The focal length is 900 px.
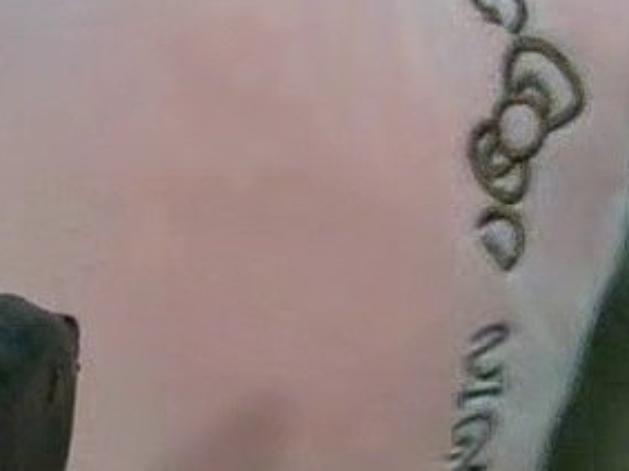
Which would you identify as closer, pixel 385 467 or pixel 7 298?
pixel 7 298

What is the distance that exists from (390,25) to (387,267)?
0.165 feet

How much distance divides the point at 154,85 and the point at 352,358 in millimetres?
69

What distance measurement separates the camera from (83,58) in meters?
0.173

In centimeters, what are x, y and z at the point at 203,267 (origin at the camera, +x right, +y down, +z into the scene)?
(-2.2, 0.7, 17.9)

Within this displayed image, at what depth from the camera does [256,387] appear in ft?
0.608

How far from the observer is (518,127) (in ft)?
0.651

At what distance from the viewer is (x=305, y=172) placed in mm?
184

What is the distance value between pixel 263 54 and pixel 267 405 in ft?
0.235

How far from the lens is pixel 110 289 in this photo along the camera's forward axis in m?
0.175

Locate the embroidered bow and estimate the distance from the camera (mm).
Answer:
(523, 121), 199 mm

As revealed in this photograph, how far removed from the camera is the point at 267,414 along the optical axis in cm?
18.7

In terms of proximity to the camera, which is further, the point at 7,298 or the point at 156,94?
the point at 156,94

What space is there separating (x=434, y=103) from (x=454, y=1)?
0.023 m

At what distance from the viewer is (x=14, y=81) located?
0.172 meters

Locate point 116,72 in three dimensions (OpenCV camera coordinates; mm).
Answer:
(-38, -31, 174)

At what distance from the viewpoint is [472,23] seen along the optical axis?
0.194 meters
